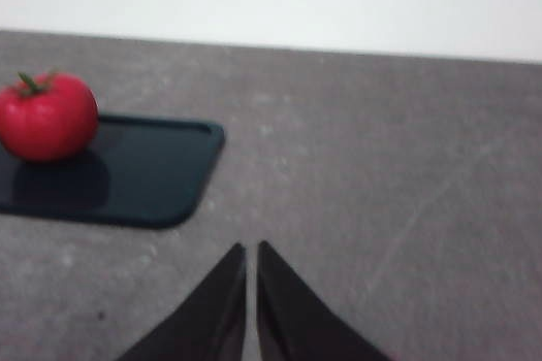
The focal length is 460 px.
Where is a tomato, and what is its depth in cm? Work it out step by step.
Position in the image: (46, 113)
Endpoints: (45, 74), (45, 161)
Size in the image = 161 - 74 = 87 px
Actual size ≈ 7.4 cm
Depth = focal length · actual size / size in the image = 460 · 7.4 / 87 = 39.1 cm
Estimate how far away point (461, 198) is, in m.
0.375
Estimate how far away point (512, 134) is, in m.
0.475
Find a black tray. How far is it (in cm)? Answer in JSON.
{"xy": [140, 175], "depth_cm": 38.8}
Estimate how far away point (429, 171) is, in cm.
40.9
